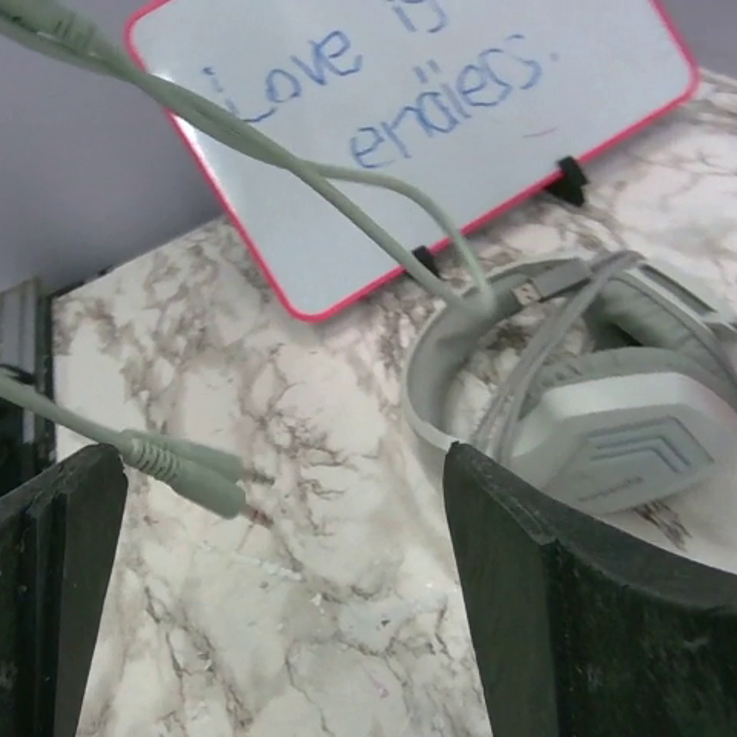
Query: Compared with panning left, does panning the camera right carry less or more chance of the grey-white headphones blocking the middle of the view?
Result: More.
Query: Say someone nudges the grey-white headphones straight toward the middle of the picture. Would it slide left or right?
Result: Left.
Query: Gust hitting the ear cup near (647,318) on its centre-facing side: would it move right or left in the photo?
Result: Right.
